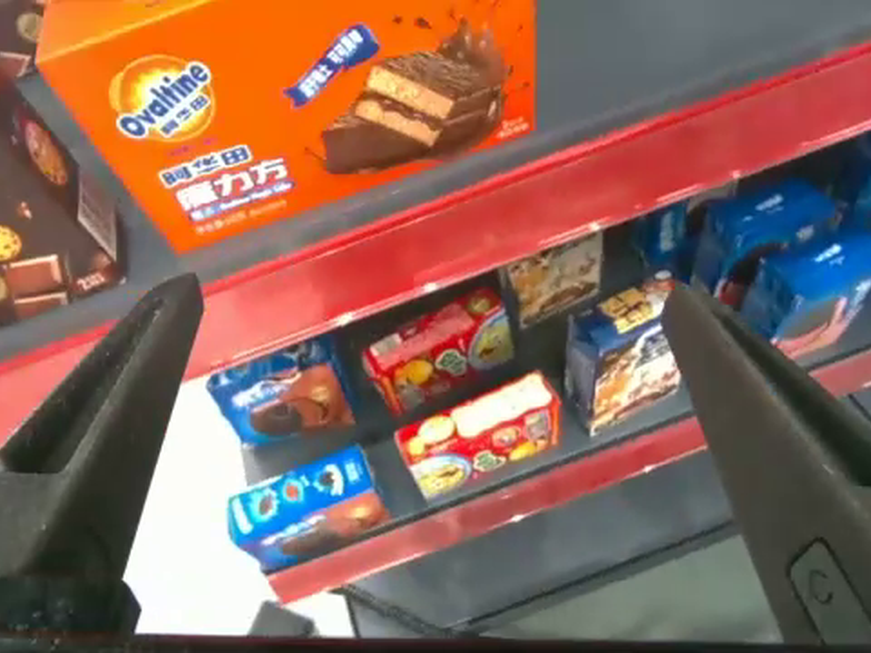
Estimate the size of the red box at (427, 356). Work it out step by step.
Real span ≈ 15.1 cm
Opposite edges: (374, 383), (505, 318)
Span in pixels = √((505 - 374)² + (383 - 318)²) = 146 px
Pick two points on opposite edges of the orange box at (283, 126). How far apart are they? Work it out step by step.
Real span ≈ 18.2 cm
Opposite edges: (82, 126), (532, 126)
Span in pixels = 532 - 82 = 450 px
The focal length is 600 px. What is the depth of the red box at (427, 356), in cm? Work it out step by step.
Depth = focal length × real span / span in pixels = 600 × 15.1 / 146 = 62.1 cm
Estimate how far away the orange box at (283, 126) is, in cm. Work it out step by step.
Depth = focal length × real span / span in pixels = 600 × 18.2 / 450 = 24.3 cm
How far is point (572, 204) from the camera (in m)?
0.268
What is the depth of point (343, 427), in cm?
66.2
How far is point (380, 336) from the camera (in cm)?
63.5
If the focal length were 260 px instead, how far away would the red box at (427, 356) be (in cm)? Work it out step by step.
Depth = focal length × real span / span in pixels = 260 × 15.1 / 146 = 26.9 cm
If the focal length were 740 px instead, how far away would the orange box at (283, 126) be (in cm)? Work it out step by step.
Depth = focal length × real span / span in pixels = 740 × 18.2 / 450 = 29.9 cm
